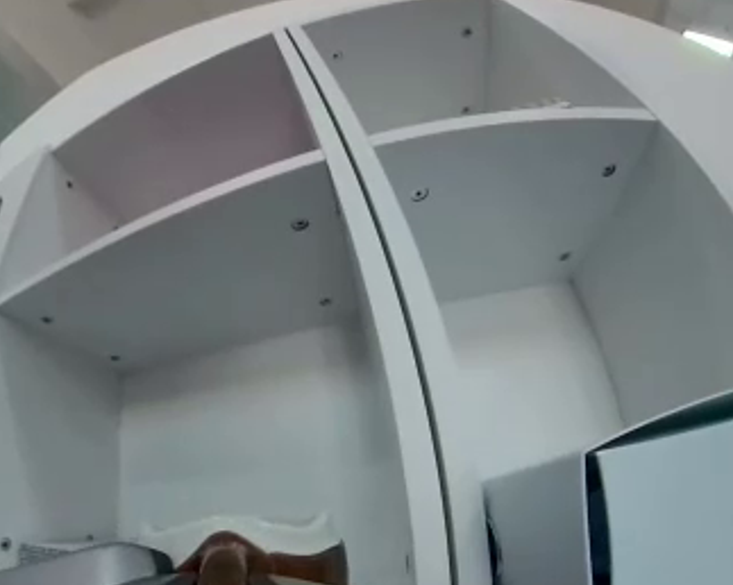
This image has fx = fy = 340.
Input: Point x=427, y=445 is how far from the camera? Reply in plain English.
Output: Depth: 15.6 centimeters.
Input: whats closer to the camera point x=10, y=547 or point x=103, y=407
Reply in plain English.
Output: Going with point x=10, y=547.
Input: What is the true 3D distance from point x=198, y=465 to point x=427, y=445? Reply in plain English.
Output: 35.8 centimeters or so.
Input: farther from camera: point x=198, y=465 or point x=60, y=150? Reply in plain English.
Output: Point x=60, y=150 is further.
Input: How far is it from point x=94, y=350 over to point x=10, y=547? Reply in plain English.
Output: Around 29.0 centimeters, point to point.
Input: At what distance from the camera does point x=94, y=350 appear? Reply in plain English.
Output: Roughly 37.6 centimeters.
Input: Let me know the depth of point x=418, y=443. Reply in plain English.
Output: Roughly 15.6 centimeters.
